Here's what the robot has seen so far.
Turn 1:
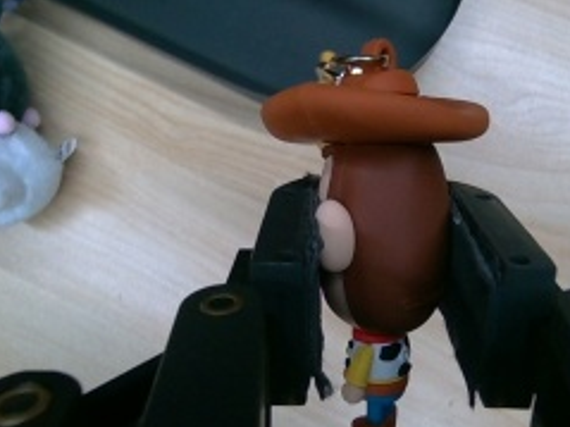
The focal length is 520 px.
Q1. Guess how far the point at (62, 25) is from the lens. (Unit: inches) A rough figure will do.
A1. Approximately 11 in.

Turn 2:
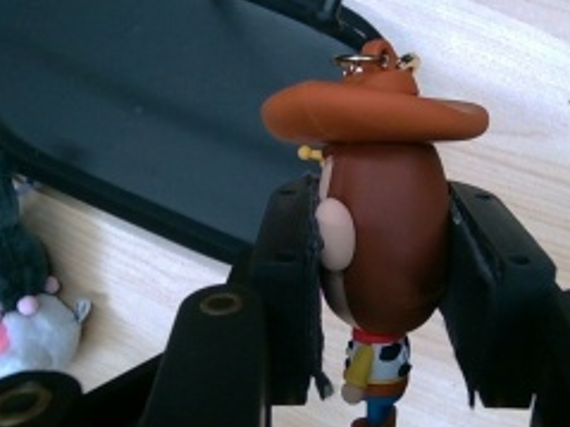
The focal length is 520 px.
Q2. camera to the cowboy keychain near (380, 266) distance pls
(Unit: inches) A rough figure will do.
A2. The camera is 4 in from the cowboy keychain near (380, 266).

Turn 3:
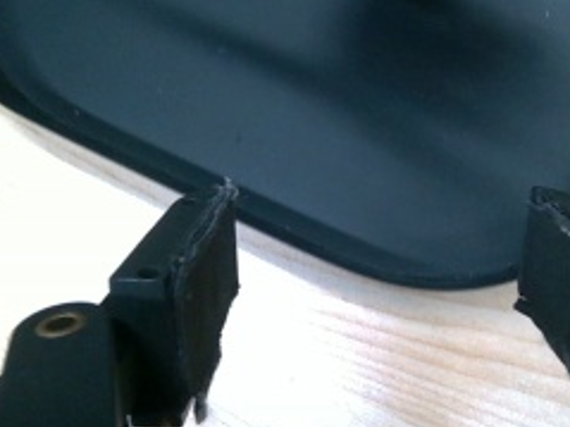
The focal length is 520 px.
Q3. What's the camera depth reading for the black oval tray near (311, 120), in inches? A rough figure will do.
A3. The black oval tray near (311, 120) sits about 8 in away.

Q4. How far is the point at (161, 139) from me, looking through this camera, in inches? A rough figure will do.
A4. Around 9 in.

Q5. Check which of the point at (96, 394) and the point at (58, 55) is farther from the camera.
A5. The point at (58, 55), by depth.

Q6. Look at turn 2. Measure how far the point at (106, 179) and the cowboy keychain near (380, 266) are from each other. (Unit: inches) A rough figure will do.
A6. Straight line: 11 in.

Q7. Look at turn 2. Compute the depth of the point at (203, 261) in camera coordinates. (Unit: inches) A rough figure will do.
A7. The depth is 13 in.

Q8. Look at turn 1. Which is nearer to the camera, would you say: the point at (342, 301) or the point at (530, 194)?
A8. The point at (342, 301) sits closer.

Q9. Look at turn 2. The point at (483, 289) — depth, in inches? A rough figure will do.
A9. Its depth is about 3 in.

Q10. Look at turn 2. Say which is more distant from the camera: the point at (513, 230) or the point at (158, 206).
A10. the point at (158, 206)

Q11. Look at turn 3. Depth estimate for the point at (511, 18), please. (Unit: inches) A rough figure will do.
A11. It's 8 in away.

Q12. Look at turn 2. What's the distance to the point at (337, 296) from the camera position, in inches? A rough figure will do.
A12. It's 4 in away.

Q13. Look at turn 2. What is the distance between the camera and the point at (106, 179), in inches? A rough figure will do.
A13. It's roughly 13 in from the lens.

